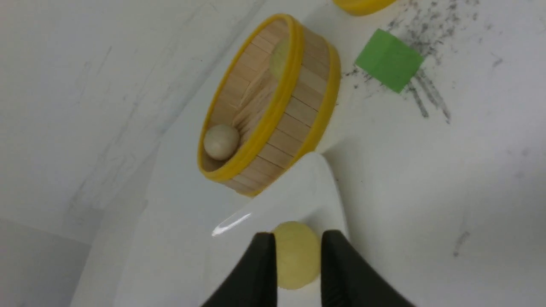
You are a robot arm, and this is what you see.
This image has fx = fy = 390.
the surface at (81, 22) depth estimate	34.4 inches.
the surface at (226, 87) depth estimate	22.5 inches.
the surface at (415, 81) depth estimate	12.6 inches.
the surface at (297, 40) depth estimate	15.7 inches.
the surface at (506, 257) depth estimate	8.3 inches.
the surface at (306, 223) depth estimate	14.3 inches.
